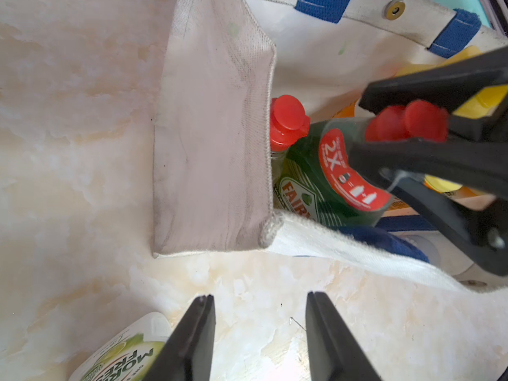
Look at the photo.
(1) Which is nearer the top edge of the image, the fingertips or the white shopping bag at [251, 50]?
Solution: the white shopping bag at [251, 50]
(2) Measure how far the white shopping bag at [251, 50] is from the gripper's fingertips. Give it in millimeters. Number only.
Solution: 98
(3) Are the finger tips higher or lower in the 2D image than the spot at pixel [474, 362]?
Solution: higher
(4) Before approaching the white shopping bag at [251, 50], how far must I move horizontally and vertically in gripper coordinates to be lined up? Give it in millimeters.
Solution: 3 left; 73 up
